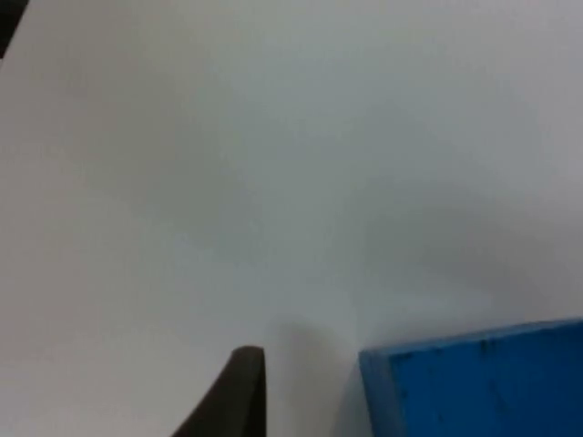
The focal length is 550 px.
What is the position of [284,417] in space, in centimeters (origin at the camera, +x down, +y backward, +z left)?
(4.9, -15.0, 0.2)

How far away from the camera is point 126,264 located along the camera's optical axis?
15.6cm

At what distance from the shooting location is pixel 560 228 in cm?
16.2

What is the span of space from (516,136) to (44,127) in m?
0.139

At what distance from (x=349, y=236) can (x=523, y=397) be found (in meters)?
0.063

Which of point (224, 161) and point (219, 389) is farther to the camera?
point (224, 161)

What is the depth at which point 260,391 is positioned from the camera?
9.7 centimetres

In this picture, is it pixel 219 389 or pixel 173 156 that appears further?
pixel 173 156

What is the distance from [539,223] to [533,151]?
0.022 m

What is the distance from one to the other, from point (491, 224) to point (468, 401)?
0.050m

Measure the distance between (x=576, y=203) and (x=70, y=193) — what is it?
146 millimetres

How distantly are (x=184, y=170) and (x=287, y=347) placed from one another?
2.31 inches

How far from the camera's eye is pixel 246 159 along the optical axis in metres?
0.163

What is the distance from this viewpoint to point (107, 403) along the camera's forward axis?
0.489 ft

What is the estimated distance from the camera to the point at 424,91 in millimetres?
169

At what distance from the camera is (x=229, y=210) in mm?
160

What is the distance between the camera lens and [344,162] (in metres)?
0.164

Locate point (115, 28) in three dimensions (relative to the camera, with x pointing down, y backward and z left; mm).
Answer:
(-62, -169, 53)

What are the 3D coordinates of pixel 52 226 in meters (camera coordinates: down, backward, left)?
(-0.002, -0.157, 0.067)

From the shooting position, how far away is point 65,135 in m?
0.162
